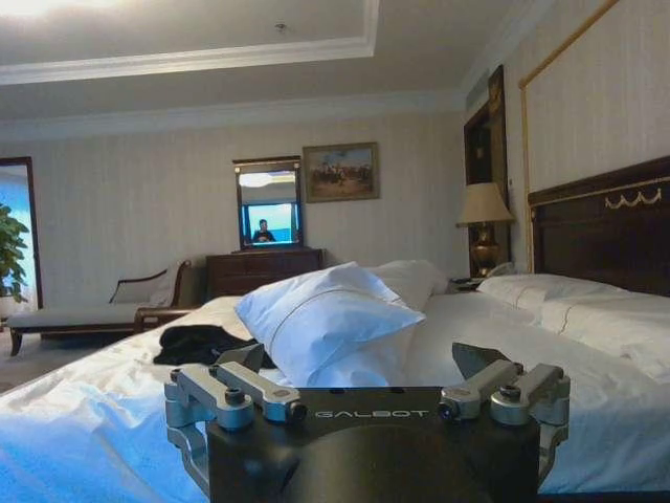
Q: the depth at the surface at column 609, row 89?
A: 1.91 metres
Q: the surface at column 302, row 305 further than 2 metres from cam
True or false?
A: false
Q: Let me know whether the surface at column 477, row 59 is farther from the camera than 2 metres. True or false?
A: true
